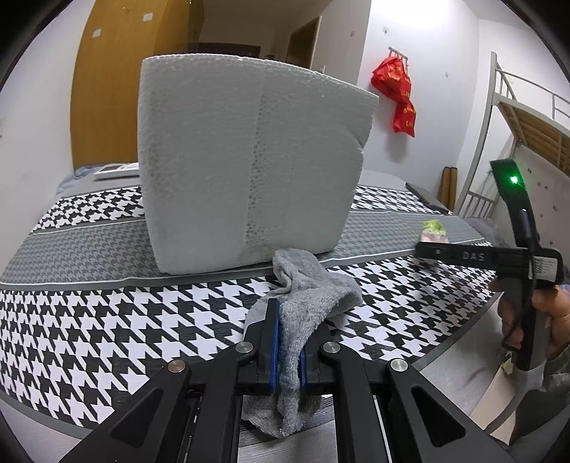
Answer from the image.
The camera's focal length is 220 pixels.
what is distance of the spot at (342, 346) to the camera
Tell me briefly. The camera is separated from the spot at (342, 346) by 8.0 centimetres.
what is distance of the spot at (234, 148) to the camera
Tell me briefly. The camera is separated from the spot at (234, 148) by 12.4 centimetres.
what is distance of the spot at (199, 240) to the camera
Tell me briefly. The camera is separated from the spot at (199, 240) by 15.3 centimetres.
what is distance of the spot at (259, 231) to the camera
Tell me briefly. The camera is separated from the spot at (259, 231) by 17.2 centimetres.
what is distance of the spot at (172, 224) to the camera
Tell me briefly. The camera is separated from the spot at (172, 224) by 13.6 centimetres.
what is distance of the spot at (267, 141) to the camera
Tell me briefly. The camera is separated from the spot at (267, 141) by 13.0 centimetres.
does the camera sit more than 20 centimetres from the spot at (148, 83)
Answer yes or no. no
